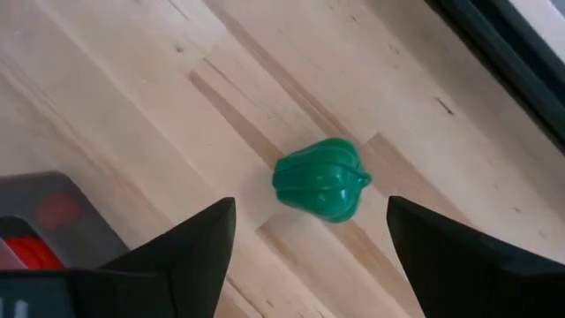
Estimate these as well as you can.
Q: What's the straight-line gap from fingertip to the green pepper? No need to be exact. Reply in plain English.
A: Right now, the green pepper is 2 inches from the gripper tips.
